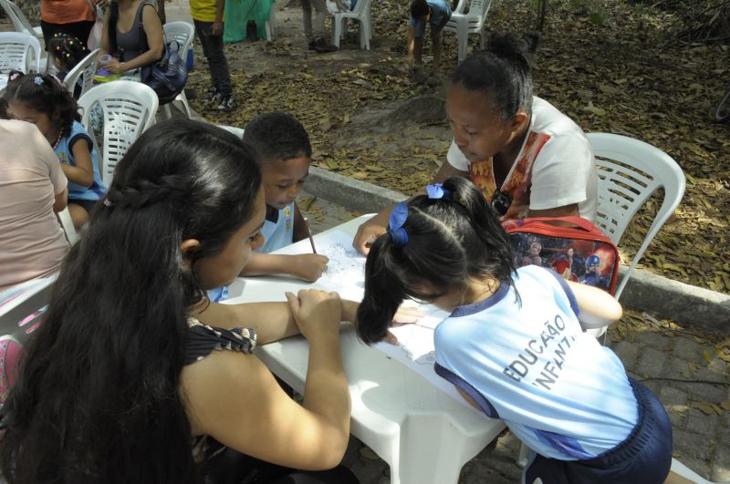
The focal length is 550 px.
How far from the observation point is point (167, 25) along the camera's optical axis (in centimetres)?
562

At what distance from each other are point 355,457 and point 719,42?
278 inches

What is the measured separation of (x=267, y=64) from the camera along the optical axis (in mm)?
7570

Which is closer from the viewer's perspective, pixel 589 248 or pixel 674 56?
pixel 589 248

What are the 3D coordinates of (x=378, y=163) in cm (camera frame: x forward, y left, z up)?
(456, -11, 65)

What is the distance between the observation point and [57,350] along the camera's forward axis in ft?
3.37

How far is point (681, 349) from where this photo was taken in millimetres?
2631

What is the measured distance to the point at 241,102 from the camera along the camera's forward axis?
631 centimetres

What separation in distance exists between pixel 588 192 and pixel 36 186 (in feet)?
6.64

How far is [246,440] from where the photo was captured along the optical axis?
108cm

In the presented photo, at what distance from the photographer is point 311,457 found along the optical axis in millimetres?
1156

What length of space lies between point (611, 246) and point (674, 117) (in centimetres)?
393

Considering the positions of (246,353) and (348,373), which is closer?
(246,353)

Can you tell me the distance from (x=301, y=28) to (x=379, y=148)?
18.6 feet

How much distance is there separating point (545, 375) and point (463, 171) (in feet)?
3.94

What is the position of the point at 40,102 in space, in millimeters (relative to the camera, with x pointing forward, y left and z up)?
(2750, 1625, 699)

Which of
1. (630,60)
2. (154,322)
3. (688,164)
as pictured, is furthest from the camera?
(630,60)

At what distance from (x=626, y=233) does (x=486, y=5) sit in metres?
4.64

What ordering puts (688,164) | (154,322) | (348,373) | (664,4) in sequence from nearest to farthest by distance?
(154,322) → (348,373) → (688,164) → (664,4)

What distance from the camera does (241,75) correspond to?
23.7ft

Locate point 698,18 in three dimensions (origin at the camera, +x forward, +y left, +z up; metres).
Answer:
(6.89, -4.19, 2.81)

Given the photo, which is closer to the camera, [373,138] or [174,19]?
[373,138]

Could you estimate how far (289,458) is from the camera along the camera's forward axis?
44.7 inches
